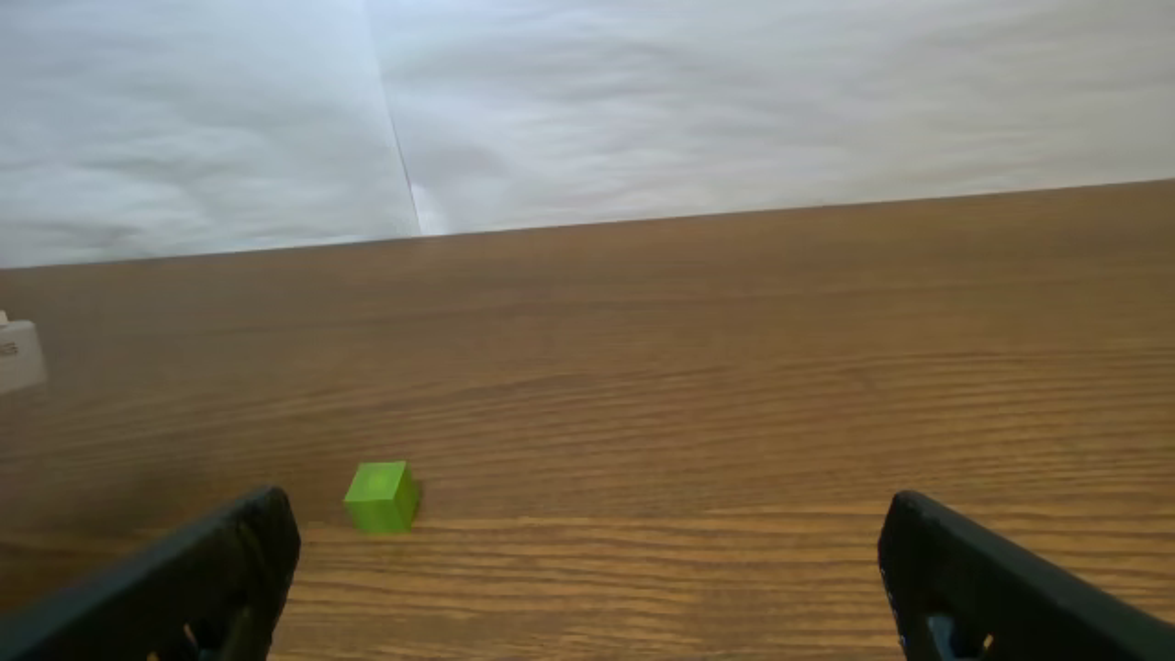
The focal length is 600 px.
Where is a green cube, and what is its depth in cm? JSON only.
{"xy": [382, 496], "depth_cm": 30.4}
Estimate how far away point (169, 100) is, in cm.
58.9
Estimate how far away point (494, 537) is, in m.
0.308
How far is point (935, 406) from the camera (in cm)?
35.4
